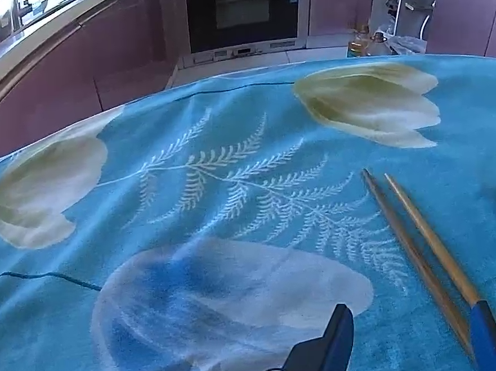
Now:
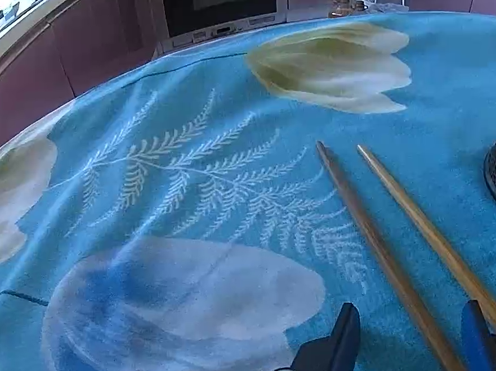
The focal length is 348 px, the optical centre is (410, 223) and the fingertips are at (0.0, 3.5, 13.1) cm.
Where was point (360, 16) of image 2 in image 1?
[393, 55]
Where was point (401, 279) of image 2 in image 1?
[437, 285]
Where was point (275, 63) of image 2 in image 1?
[321, 95]
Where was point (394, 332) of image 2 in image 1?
[429, 328]
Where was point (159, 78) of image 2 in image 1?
[211, 96]
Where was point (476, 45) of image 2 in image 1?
out of view
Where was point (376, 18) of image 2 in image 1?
[409, 60]
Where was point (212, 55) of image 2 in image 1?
[261, 81]
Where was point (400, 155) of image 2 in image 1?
[433, 185]
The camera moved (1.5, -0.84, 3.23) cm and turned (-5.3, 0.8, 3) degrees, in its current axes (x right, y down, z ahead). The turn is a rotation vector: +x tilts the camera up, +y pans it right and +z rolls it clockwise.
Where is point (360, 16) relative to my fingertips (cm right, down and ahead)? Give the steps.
Match in image 1: (393, 55)
Lens distortion: too large to triangulate
Depth ≈ 26.9 cm
Right of the camera ≈ -4.5 cm
Down from the camera ≈ -18.5 cm
From the fingertips = (right, down, depth) - fingertips = (-4.5, -18.5, 26.9) - (0.0, 3.5, 13.1) = (-4.5, -22.0, 13.8) cm
Between the fingers? no
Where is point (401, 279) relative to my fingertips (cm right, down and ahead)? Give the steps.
Match in image 1: (437, 285)
Lens distortion: small
Without the rotation = (437, 285) rotated by (5.3, -0.8, -3) degrees = (434, 251)
Disparity in x = 434 - 401 = 33 px
Pixels from centre = 434 - 410 = 24 px
Depth = (focal length · move right - pixels from centre · move ahead) / disparity = (348 · 1.5 - 24 · 3.23) / 33 = (522 - 77.52) / 33 = 444.48 / 33 = 13.5 cm
Right of the camera = (x - centre x) · depth / focal length = (401 - 410) · 13.5 / 348 = -0.3 cm
Down from the camera = (y - centre y) · depth / focal length = (279 - 223) · 13.5 / 348 = 2.2 cm
From the fingertips = (right, down, depth) - fingertips = (-0.3, 2.2, 13.5) - (0.0, 3.5, 13.1) = (-0.3, -1.3, 0.4) cm
Between the fingers? maybe
